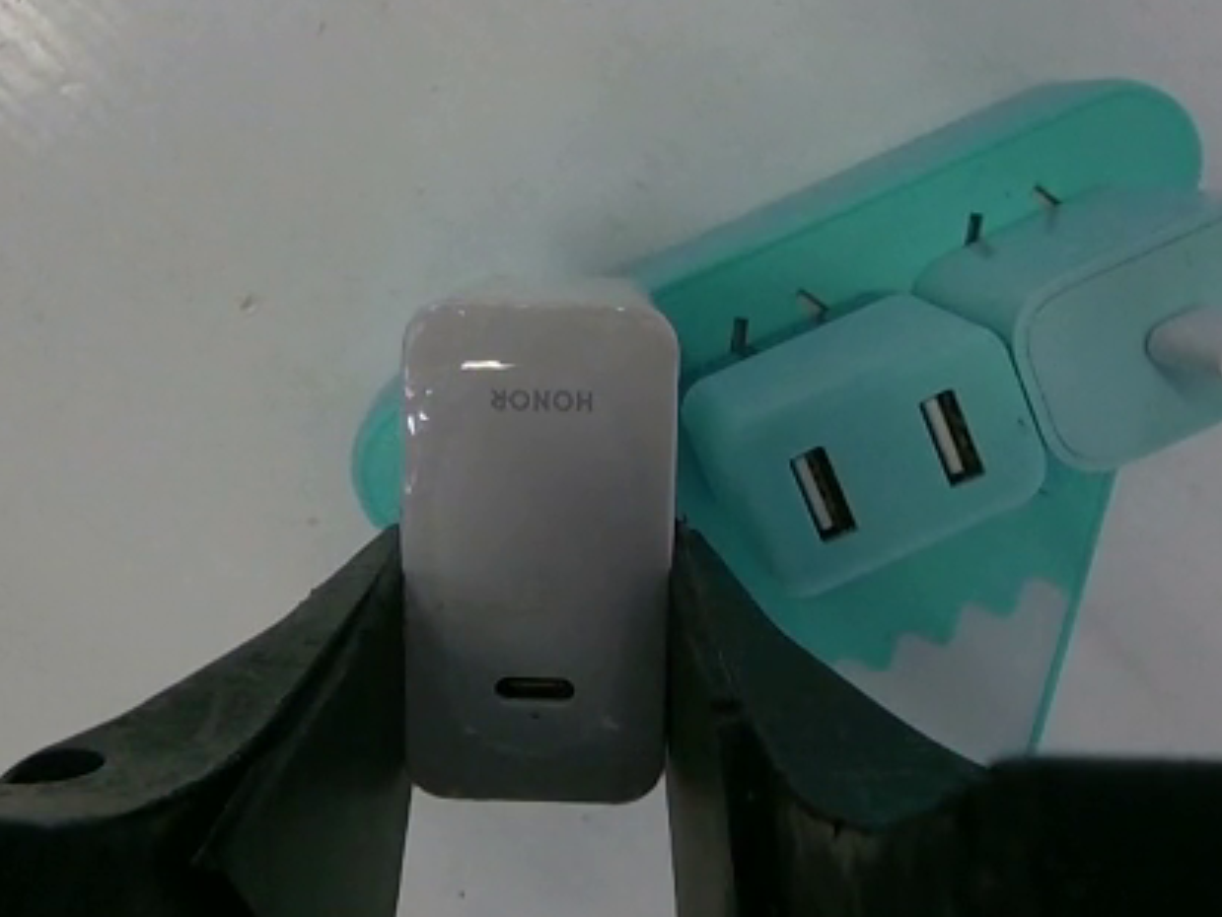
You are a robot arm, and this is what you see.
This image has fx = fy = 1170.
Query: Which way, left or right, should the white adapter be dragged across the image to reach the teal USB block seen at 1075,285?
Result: right
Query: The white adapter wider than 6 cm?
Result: no
